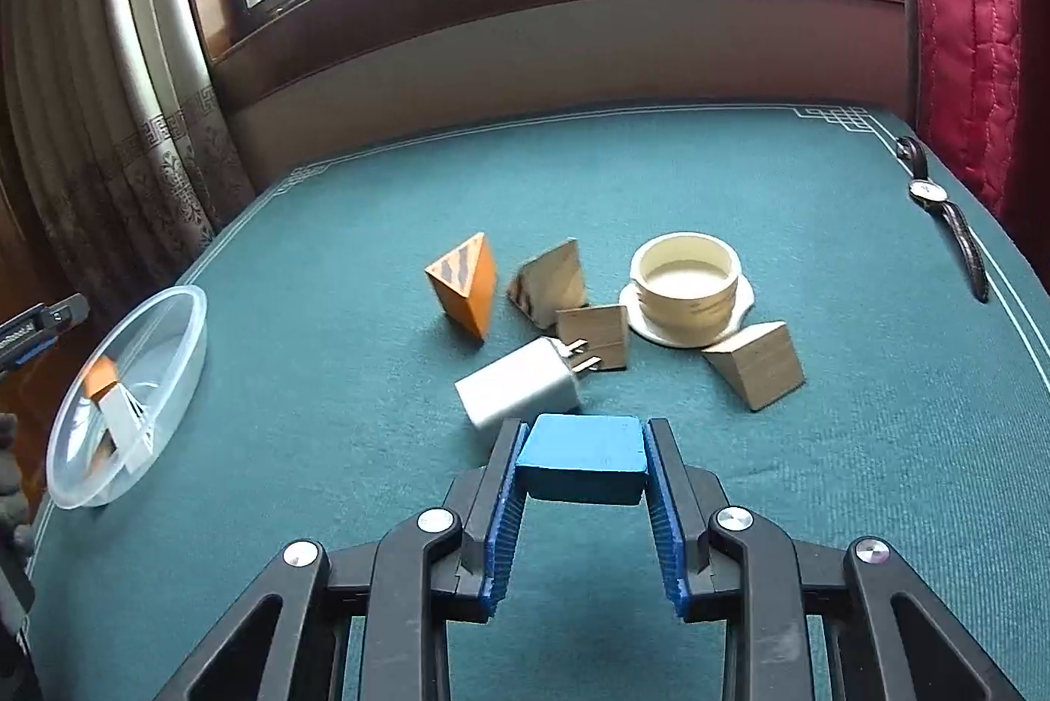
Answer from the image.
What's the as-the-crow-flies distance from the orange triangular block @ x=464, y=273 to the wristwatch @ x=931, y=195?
Around 30.1cm, point to point.
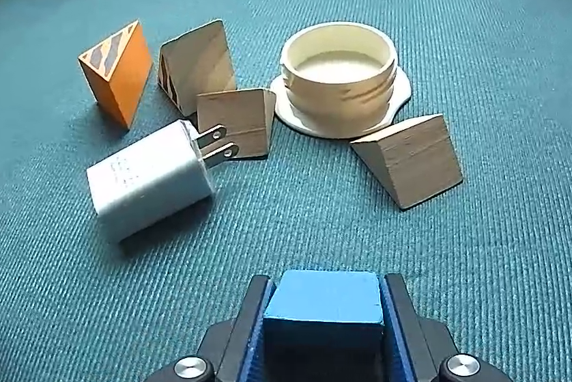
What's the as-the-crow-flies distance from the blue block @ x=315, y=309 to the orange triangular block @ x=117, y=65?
Around 14.3cm, point to point.
